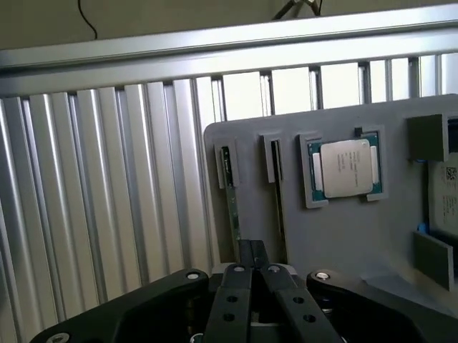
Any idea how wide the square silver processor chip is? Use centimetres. About 3.7 cm
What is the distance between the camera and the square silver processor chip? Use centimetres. About 21.2 cm
